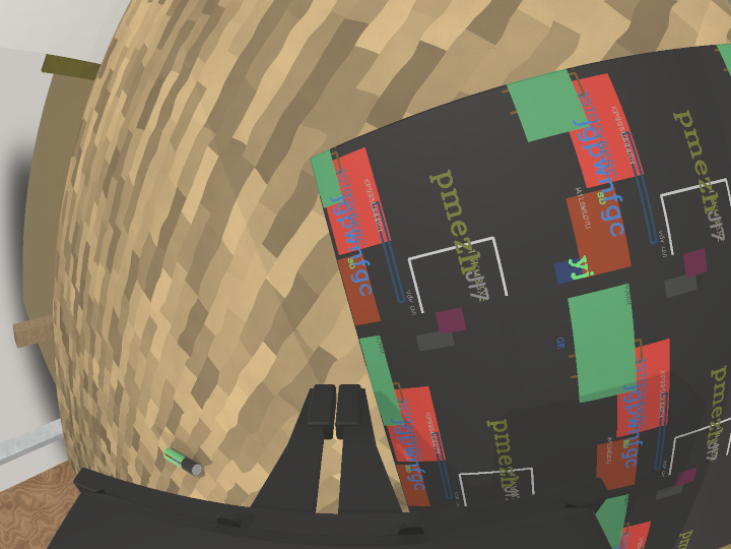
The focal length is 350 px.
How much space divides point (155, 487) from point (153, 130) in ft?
1.464

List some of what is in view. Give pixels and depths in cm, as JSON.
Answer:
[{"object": "battery", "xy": [183, 462], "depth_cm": 27.7}, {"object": "box", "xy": [552, 291], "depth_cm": 8.9}]

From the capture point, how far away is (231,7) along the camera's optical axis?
190 millimetres

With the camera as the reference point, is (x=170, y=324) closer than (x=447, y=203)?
No

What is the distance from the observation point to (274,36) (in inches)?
7.06

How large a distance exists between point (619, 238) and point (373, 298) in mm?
78

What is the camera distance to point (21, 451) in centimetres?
77.9

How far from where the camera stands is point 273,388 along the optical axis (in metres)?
0.218

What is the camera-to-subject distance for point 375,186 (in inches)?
4.16

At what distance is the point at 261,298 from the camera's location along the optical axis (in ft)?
0.688

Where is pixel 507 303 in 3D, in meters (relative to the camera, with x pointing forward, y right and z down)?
(0.095, 0.041, 0.008)

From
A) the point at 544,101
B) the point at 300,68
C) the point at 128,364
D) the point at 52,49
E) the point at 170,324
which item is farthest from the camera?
the point at 52,49

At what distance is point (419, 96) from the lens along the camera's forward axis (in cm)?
15.2

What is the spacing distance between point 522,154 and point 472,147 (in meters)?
0.014

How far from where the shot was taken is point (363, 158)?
0.106 m

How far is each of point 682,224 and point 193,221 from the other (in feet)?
0.878

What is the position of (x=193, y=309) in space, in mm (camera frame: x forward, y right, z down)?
(241, -131, 27)

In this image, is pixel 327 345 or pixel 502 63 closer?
pixel 502 63
